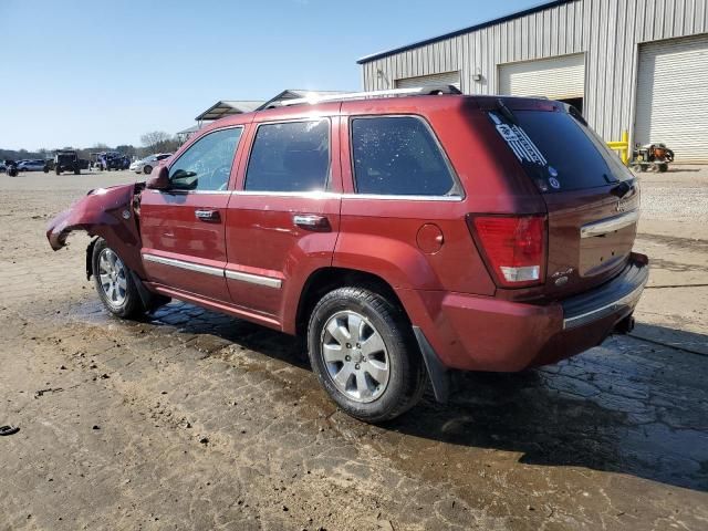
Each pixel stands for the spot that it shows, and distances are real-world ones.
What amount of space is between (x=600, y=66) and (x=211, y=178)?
20.0 meters

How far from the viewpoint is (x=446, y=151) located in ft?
9.70

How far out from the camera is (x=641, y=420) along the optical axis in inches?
131

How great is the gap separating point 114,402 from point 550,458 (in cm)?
272

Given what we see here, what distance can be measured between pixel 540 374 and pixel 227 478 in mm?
2281

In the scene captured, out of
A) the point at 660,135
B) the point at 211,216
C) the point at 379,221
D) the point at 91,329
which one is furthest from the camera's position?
the point at 660,135

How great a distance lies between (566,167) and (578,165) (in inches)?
5.3

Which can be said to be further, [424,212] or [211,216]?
[211,216]

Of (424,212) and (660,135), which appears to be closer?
(424,212)

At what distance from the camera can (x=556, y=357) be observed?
291cm

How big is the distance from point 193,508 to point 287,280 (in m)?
1.48

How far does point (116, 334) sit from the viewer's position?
515 cm

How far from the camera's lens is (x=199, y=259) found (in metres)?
4.38

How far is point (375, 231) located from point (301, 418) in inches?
49.3

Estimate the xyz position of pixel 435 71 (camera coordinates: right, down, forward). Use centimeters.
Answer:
(358, -854, 2528)

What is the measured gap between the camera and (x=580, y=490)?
2.71m

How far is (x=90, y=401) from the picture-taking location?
380 cm

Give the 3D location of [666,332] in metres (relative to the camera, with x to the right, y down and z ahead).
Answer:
(2.58, 0.55, 4.74)

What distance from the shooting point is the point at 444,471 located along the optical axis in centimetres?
291

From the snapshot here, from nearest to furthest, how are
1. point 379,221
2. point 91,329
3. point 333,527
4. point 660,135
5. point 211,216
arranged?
point 333,527
point 379,221
point 211,216
point 91,329
point 660,135

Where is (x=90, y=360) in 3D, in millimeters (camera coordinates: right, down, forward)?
(-2092, 750, 4555)

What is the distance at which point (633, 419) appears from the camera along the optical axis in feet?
11.0

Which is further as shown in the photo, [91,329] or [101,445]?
[91,329]
